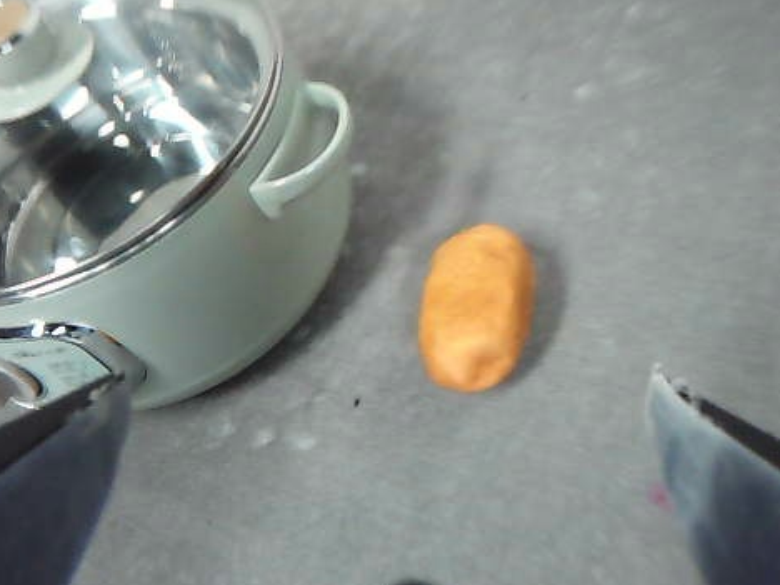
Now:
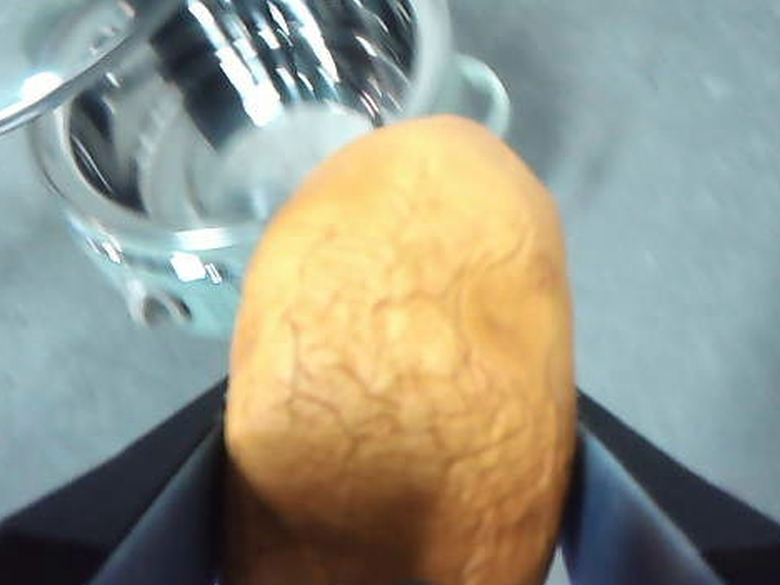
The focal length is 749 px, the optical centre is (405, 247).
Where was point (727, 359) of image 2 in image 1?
[631, 348]
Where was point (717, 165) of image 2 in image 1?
[595, 163]
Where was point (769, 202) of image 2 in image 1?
[650, 188]
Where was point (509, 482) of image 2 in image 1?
moved
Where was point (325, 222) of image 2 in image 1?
moved
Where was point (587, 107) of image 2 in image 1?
[463, 131]
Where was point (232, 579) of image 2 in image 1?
on the gripper
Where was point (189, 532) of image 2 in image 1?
on the gripper
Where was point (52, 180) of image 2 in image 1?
out of view
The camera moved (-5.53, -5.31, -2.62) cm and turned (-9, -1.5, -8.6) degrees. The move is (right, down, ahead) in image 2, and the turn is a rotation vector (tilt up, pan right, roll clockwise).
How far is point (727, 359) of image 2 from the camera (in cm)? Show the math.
Same point in image 1: (631, 348)
Lens distortion: small
Corrected for the turn = (631, 348) rotated by (9, 1.5, 8.6) degrees = (641, 264)
Shift in y = 264 - 359 = -95 px
Pixels from centre = 264 - 247 = 17 px
Depth = (focal length × move down - pixels from centre × move ahead) / shift = (749 × (-5.31) - 17 × (-2.62)) / (-95) = (-3977.19 - (-44.54)) / (-95) = -3932.65 / (-95) = 41.4 cm
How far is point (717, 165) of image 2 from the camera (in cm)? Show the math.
Same point in image 1: (595, 163)
Lens distortion: small
Corrected for the turn = (595, 163) rotated by (9, 1.5, 8.6) degrees = (641, 72)
Shift in y = 72 - 165 = -93 px
Pixels from centre = 72 - 247 = -175 px
Depth = (focal length × move down - pixels from centre × move ahead) / shift = (749 × (-5.31) - (-175) × (-2.62)) / (-93) = (-3977.19 - 458.5) / (-93) = -4435.69 / (-93) = 47.7 cm
